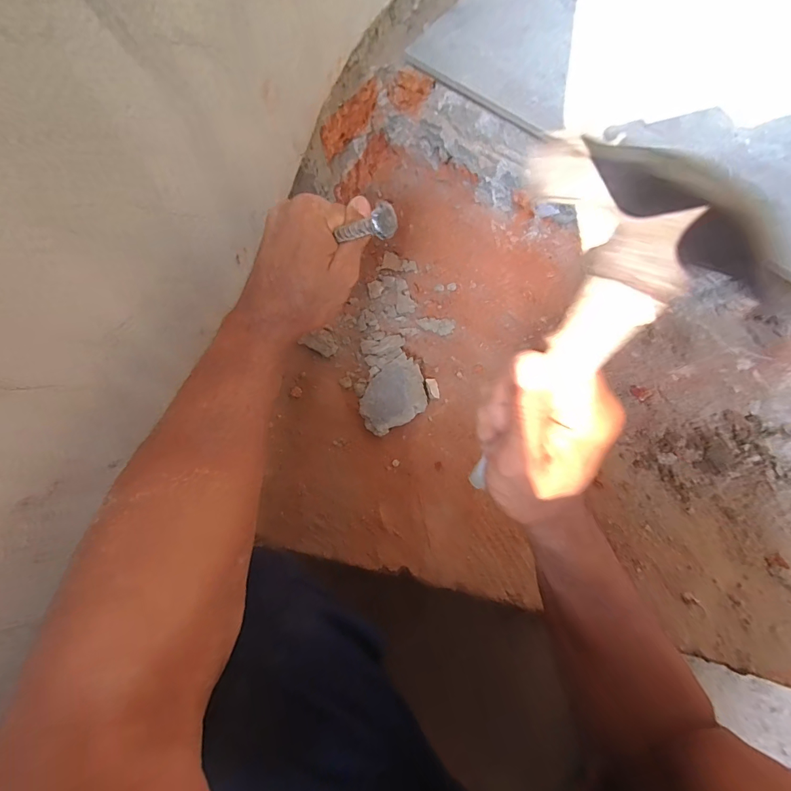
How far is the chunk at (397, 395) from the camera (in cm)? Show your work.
Opposite edges: (361, 417), (422, 376)
Actual span ≈ 9.1 cm
Span in the image = √((422 - 361)² + (417 - 376)²) = 73 px
Focal length ≈ 400 px
Depth = focal length · actual span / span in the image = 400 · 9.1 / 73 = 49.9 cm
